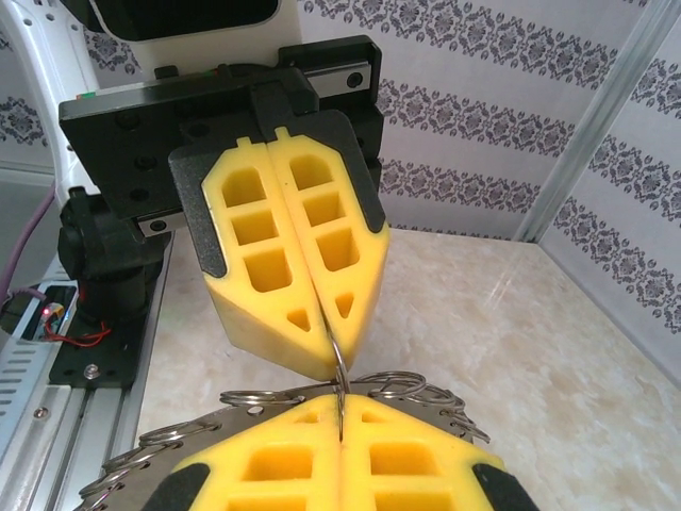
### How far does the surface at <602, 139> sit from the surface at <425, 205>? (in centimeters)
35.8 cm.

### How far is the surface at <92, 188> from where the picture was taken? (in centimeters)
35.8 cm.

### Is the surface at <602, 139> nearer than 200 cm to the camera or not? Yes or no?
Yes.

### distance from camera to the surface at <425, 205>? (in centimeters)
84.6 cm.

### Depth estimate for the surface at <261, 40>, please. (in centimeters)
13.1 cm.

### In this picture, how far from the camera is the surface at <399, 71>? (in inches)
26.6 in.

